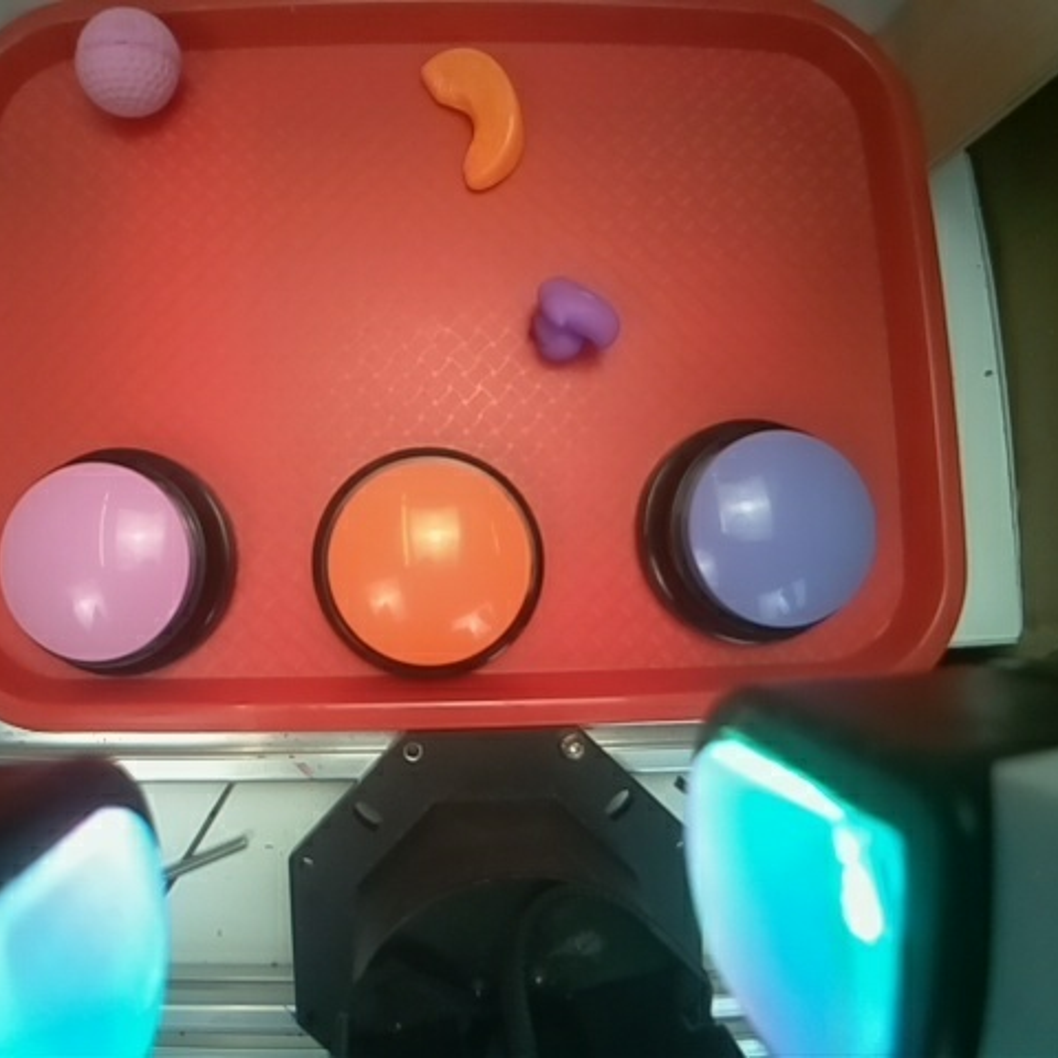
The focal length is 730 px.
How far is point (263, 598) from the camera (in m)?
0.283
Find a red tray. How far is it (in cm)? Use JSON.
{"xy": [254, 285], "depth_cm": 29.1}
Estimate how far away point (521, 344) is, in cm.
29.1
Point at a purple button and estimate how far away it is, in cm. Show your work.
Location: (783, 538)
Opposite edges: (730, 446), (828, 613)
Size in pixels = sqrt((828 - 730)**2 + (613 - 446)**2) = 194 px
Physical size ~ 6.9 cm
Distance from the camera = focal length * physical size / size in pixels = 730 * 6.9 / 194 = 26.0 cm
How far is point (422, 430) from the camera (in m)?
0.289
